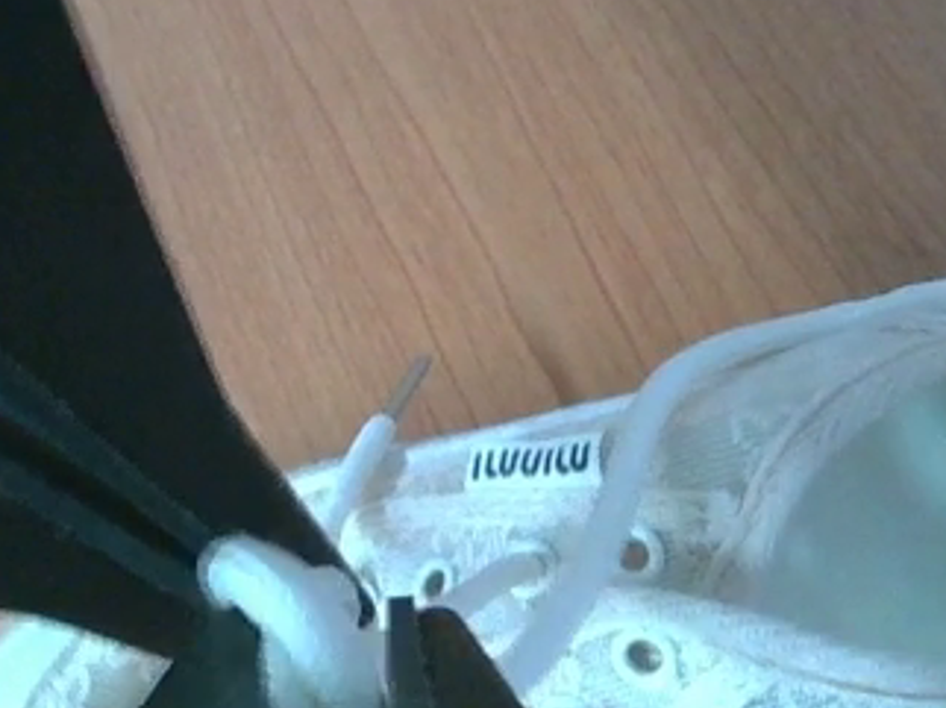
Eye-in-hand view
Input: If a cloth were dragged sideways across the view toward the left, which would be the final one it met, the small label @ x=521, y=462 or the sneaker @ x=891, y=583? Format: JSON
Output: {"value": "the small label"}
Input: If the robot visits the sneaker @ x=891, y=583 first and then the small label @ x=521, y=462, which way does it travel between them, right or left? Format: JSON
Output: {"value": "left"}
